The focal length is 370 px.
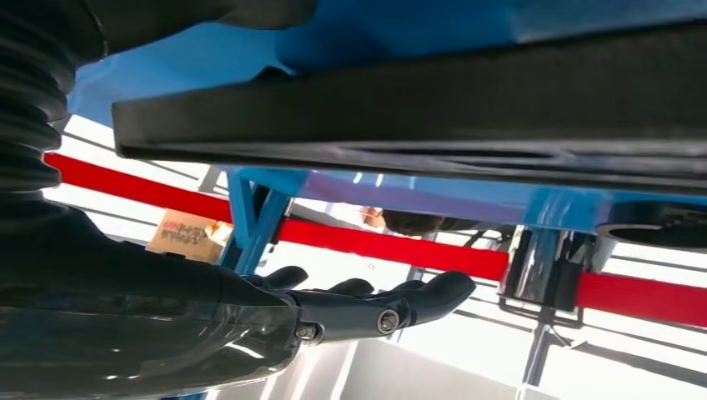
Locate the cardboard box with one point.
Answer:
(188, 233)

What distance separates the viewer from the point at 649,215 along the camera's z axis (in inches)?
10.37

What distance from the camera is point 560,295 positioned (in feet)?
1.629
